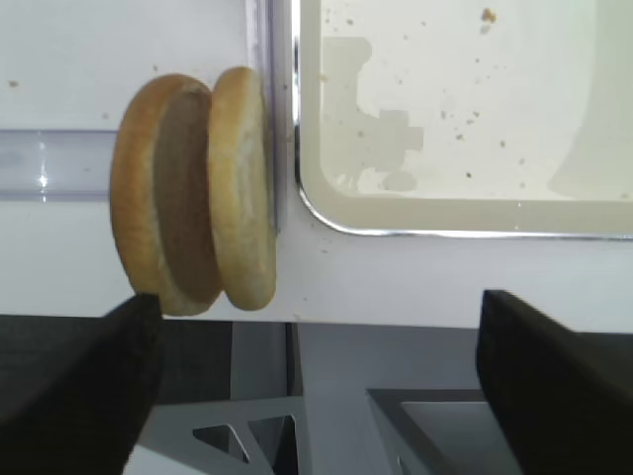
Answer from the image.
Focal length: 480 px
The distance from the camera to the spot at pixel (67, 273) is 25.2 cm.
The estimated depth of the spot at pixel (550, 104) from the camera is 21.9 cm.
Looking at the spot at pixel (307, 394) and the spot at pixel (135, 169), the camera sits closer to the spot at pixel (135, 169).
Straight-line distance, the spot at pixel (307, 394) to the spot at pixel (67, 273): 30.2 cm.
